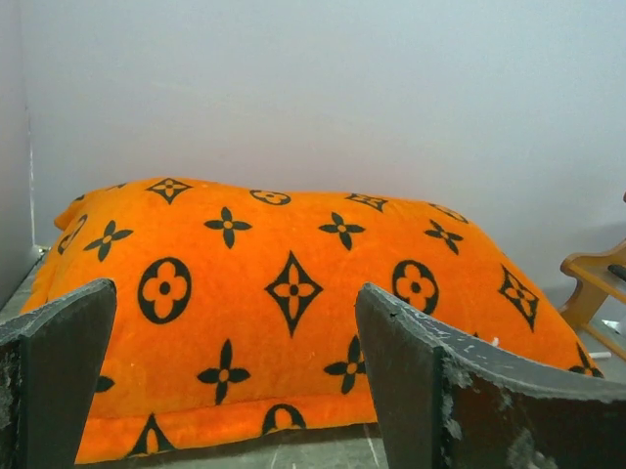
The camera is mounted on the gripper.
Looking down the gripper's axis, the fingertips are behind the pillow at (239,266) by 0.165 m.
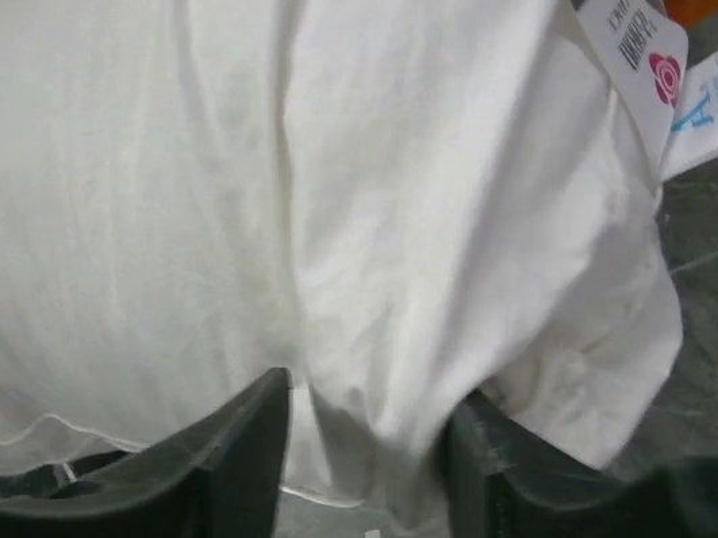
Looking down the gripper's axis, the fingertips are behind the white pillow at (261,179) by 0.037 m.
